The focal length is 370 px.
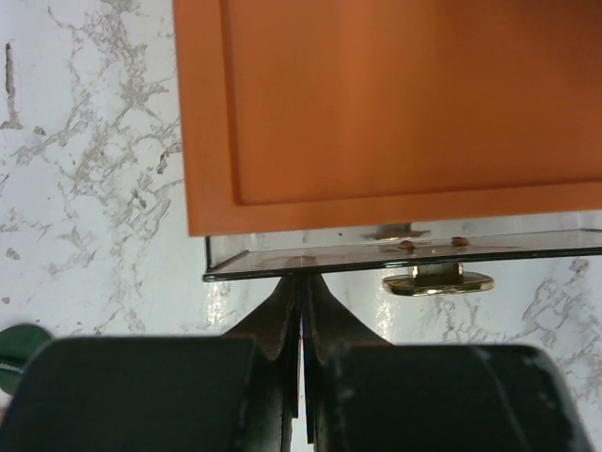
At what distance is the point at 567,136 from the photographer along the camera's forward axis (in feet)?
0.345

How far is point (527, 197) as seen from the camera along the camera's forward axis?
103mm

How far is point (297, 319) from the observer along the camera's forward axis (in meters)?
0.093

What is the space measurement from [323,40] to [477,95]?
4.8 centimetres

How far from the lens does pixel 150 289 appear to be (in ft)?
0.852

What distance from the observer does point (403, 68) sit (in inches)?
4.21

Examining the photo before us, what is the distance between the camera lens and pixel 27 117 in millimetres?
259

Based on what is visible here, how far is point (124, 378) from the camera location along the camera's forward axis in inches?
1.25

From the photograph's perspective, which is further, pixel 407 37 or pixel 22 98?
pixel 22 98

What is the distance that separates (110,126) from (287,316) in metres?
0.232

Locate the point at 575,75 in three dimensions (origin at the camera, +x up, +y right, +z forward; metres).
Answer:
(0.044, 0.077, 0.105)

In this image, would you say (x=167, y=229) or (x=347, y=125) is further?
(x=167, y=229)

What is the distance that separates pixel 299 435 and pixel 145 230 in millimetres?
212

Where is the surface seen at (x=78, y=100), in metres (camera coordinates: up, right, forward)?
(0.090, -0.161, 0.258)

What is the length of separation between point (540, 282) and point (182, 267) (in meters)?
0.248

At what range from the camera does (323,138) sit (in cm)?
10.8

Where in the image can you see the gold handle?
(437, 281)
